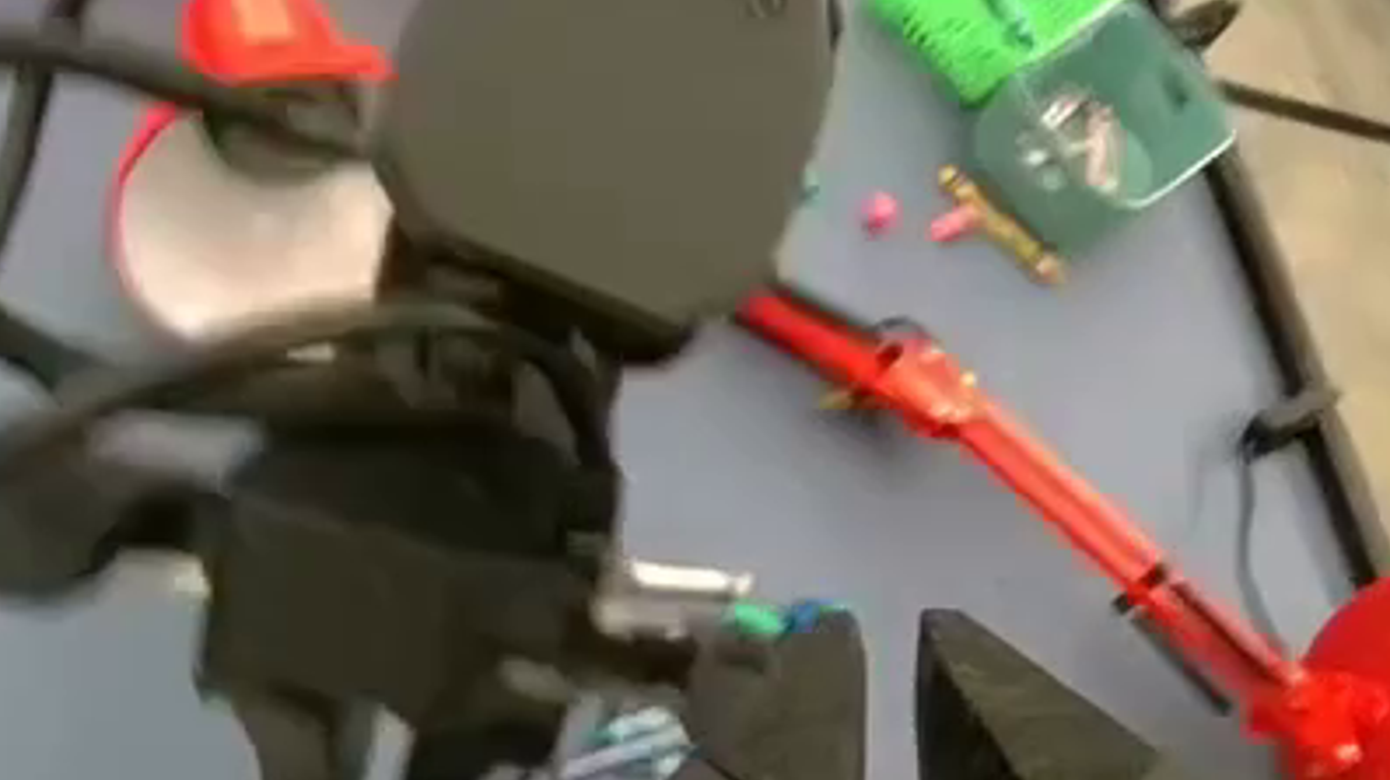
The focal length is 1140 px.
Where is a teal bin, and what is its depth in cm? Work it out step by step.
Position in the image: (1108, 127)
Edge pixels: (1046, 61), (1147, 204)
Size in pixels = sqrt((1147 - 1046)**2 + (204 - 61)**2) = 175 px
Actual size ~ 10.8 cm
Depth = focal length * actual size / size in pixels = 1140 * 10.8 / 175 = 70.4 cm
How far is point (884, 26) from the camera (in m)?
0.65
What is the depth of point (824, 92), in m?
0.17
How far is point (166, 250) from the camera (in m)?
0.38
